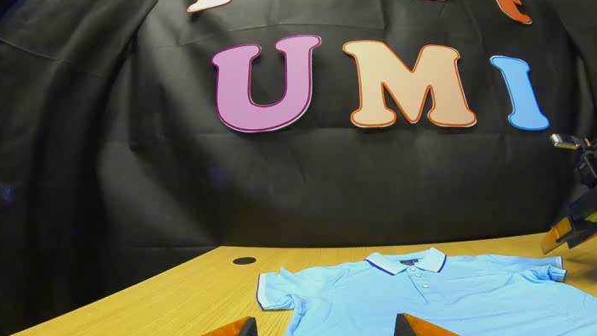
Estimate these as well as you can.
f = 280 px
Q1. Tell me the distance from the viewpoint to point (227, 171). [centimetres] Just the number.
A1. 71.3

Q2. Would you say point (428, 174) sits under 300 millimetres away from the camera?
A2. No

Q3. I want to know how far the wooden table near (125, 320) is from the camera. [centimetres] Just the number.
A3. 25.3

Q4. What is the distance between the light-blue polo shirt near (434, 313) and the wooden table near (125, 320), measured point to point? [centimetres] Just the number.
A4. 39.9

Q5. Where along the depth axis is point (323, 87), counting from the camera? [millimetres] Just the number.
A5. 673

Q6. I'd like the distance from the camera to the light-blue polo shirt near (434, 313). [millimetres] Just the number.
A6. 241

